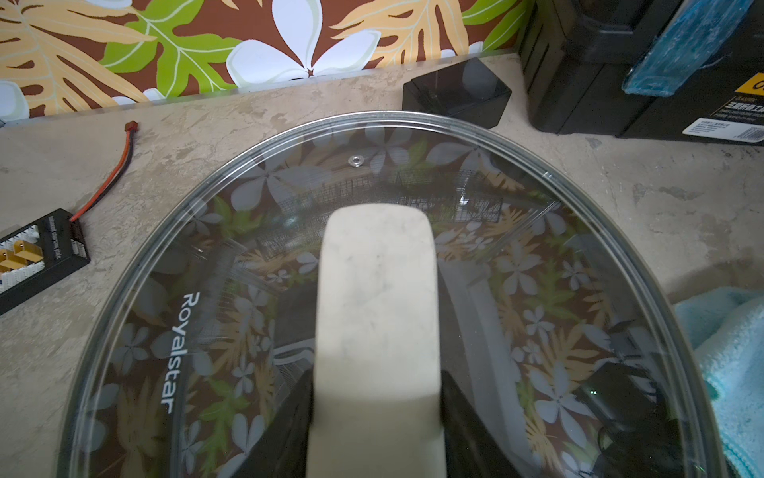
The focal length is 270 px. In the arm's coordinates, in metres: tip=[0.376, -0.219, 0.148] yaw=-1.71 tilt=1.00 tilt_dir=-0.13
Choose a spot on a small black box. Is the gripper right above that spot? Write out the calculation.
Small black box: at (454, 93)
Spot straight below the gripper: (379, 386)
Offset right in the image ≈ 0.081 m
Offset up in the image ≈ 0.271 m
Image right, in the arm's axes = (cos(yaw), sin(yaw)) = (cos(-1.71), sin(-1.71)) = (-0.139, -0.990)
Image up, in the arm's axes = (-sin(yaw), cos(yaw)) = (0.990, -0.139)
Move = offset right · image right + offset up · image up = 0.081 · (-0.139, -0.990) + 0.271 · (0.990, -0.139) = (0.257, -0.118) m
Goal = tip + move = (0.376, -0.219) + (0.257, -0.118) = (0.633, -0.337) m
Length of the move = √(0.257² + (-0.118)²) = 0.283 m
Lined up (within 0.02 m)? 0.283 ≥ 0.02, so no
